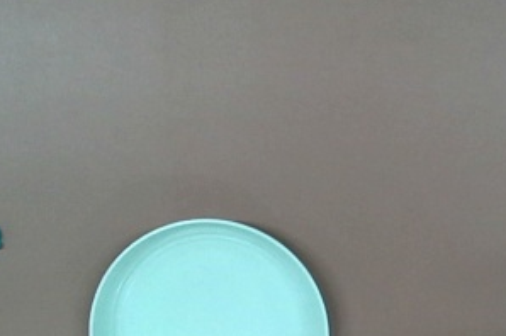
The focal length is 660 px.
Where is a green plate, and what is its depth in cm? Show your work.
Location: (208, 333)
Edge pixels: (89, 334), (330, 334)
Apparent size = 330 - 89 = 241 px
True size ≈ 20.1 cm
Distance = focal length * true size / apparent size = 660 * 20.1 / 241 = 55.0 cm
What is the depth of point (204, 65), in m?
0.54
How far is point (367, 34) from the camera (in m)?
0.53
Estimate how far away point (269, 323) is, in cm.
56.4
